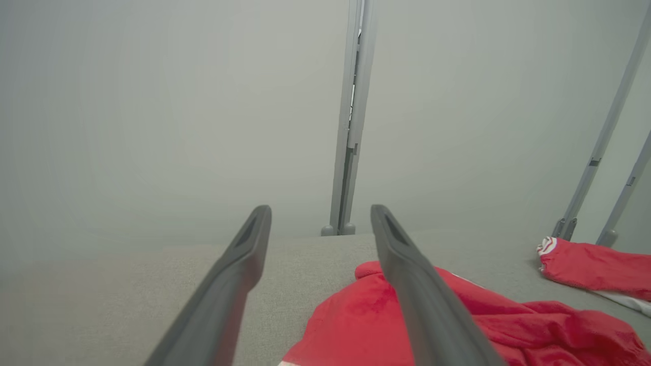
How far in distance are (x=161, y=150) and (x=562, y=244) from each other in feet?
2.921

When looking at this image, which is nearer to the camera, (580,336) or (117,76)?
(580,336)

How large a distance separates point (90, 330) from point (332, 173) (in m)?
0.580

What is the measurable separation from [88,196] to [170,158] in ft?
0.755

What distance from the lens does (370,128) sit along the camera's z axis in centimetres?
72.2

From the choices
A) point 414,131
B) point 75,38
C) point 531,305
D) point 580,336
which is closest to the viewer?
point 580,336

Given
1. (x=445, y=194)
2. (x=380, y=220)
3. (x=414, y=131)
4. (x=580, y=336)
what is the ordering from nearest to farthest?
(x=380, y=220), (x=580, y=336), (x=414, y=131), (x=445, y=194)

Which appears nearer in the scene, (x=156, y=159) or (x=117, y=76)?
(x=117, y=76)

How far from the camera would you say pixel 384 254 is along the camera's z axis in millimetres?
85

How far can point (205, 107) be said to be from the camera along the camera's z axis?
604 millimetres

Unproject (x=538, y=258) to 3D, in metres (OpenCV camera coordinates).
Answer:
(0.395, 0.155, 0.450)

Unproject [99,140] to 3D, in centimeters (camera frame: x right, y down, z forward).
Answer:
(-53.4, -8.3, 57.5)

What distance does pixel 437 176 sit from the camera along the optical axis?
81.8 centimetres

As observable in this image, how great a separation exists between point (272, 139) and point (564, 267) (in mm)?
646

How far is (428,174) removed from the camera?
808 millimetres

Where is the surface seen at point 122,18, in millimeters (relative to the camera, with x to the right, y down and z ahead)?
(-432, -336, 509)

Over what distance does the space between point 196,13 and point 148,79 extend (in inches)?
7.21

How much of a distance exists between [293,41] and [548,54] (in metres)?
0.782

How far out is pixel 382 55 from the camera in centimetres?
66.0

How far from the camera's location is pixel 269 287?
0.331 metres

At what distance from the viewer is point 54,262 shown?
1.190ft

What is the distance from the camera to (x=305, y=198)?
74.0 centimetres
